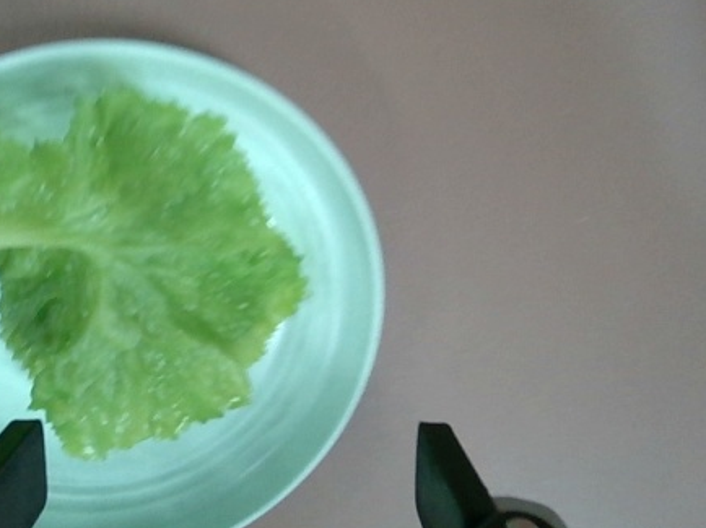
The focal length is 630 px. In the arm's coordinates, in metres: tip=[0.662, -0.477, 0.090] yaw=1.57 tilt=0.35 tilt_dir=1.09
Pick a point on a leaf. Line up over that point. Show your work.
Leaf: pixel (135, 280)
Where the gripper would land: (181, 344)
Error right in the image ≈ -0.015 m
Error up in the image ≈ 0.028 m
Image right, in the arm's axes = (cos(yaw), sin(yaw)) = (cos(1.57), sin(1.57)) = (0.001, 1.000)
Image up, in the arm's axes = (-sin(yaw), cos(yaw)) = (-1.000, 0.001)
Move = error right * image right + error up * image up = -0.015 * (0.001, 1.000) + 0.028 * (-1.000, 0.001) = (-0.028, -0.015) m
Target = tip + move = (0.662, -0.477) + (-0.028, -0.015) = (0.634, -0.492) m
Length of the move = sqrt((-0.028)^2 + (-0.015)^2) = 0.032 m
Lined up before the move (within 0.02 m)? 0.032 >= 0.02, so no
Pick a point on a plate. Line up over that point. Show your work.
Plate: pixel (313, 359)
Where the gripper would land: (181, 344)
Error right in the image ≈ 0.056 m
Error up in the image ≈ -0.020 m
Image right, in the arm's axes = (cos(yaw), sin(yaw)) = (cos(1.57), sin(1.57)) = (0.001, 1.000)
Image up, in the arm's axes = (-sin(yaw), cos(yaw)) = (-1.000, 0.001)
Move = error right * image right + error up * image up = 0.056 * (0.001, 1.000) + (-0.020) * (-1.000, 0.001) = (0.020, 0.056) m
Target = tip + move = (0.662, -0.477) + (0.020, 0.056) = (0.682, -0.421) m
Length of the move = sqrt(0.020^2 + 0.056^2) = 0.059 m
Lined up before the move (within 0.02 m)? 0.059 >= 0.02, so no
